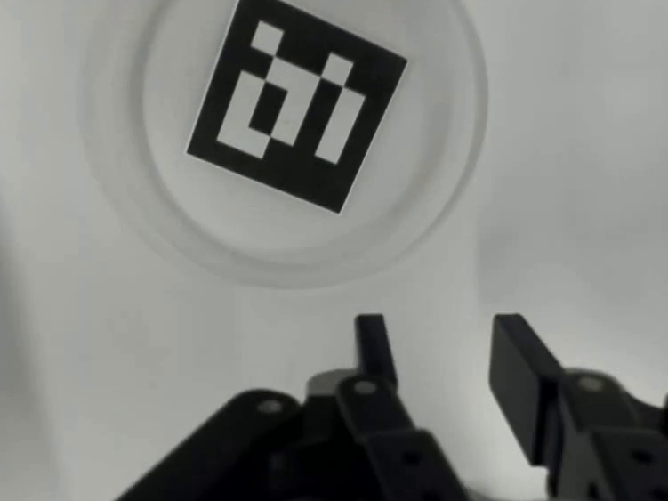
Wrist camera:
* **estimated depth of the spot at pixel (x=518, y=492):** 277 millimetres.
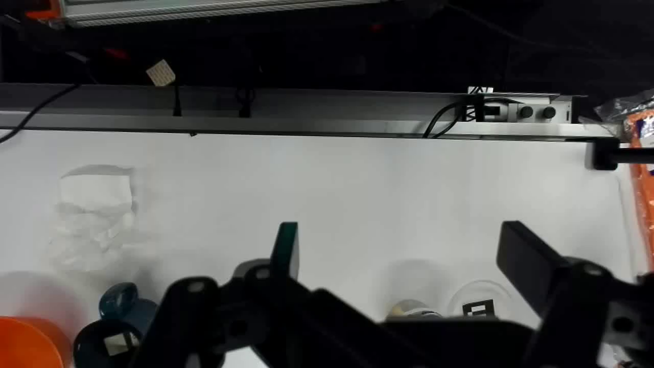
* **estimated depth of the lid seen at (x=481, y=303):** 642 millimetres.
